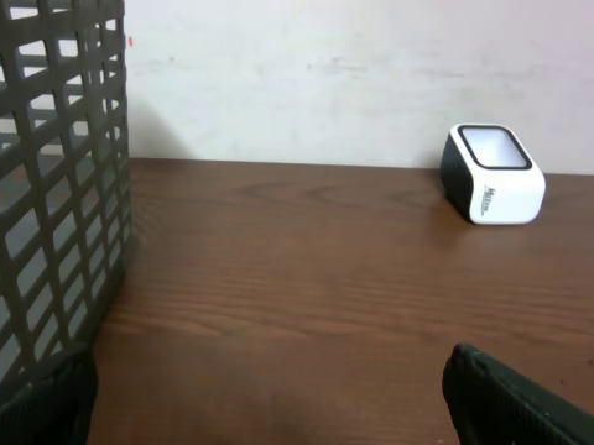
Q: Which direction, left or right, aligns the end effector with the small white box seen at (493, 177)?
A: Right, that's it.
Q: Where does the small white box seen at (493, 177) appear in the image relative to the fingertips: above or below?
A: The small white box seen at (493, 177) appears above the fingertips in the image.
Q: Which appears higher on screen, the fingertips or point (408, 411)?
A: The fingertips are higher in the shot.
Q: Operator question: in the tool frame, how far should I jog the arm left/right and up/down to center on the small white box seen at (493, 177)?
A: Move 25.2 cm right and 7.8 cm down.
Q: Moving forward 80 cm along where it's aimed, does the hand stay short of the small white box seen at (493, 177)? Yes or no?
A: No.
